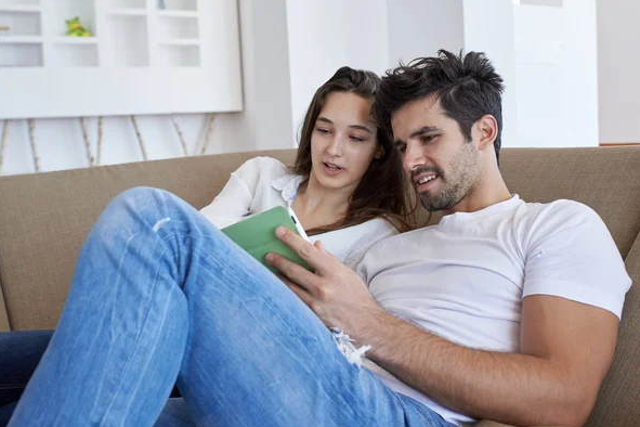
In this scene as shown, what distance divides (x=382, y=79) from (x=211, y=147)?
1988 millimetres

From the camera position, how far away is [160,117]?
344 centimetres

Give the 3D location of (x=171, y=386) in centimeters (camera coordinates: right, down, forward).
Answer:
(-21, 24, 108)

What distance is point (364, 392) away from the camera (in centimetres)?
117

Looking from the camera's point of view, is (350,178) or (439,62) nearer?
(439,62)

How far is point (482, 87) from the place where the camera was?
163 cm

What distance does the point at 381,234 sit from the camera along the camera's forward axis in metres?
1.88

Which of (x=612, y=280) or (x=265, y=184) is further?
(x=265, y=184)

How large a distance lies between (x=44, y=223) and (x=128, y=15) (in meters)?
1.58

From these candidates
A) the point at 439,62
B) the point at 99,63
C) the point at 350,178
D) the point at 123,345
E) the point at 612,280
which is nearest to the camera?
the point at 123,345

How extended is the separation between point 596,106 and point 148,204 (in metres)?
3.42

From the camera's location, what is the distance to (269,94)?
3.39 m

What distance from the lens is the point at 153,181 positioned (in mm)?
2120

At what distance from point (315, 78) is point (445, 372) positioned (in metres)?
2.35

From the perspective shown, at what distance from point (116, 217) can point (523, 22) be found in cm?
284

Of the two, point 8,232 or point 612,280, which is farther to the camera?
point 8,232

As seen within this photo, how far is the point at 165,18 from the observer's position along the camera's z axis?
11.1 feet

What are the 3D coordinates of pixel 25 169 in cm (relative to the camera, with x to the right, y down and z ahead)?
(-121, -18, 316)

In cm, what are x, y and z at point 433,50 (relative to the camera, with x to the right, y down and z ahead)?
(45, -65, 307)

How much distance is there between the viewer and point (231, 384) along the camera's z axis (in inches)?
43.1

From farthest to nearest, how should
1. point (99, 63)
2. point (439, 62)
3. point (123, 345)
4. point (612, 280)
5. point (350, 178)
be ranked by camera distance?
point (99, 63), point (350, 178), point (439, 62), point (612, 280), point (123, 345)

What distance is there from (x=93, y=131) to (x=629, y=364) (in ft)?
8.34

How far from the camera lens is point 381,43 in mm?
3618
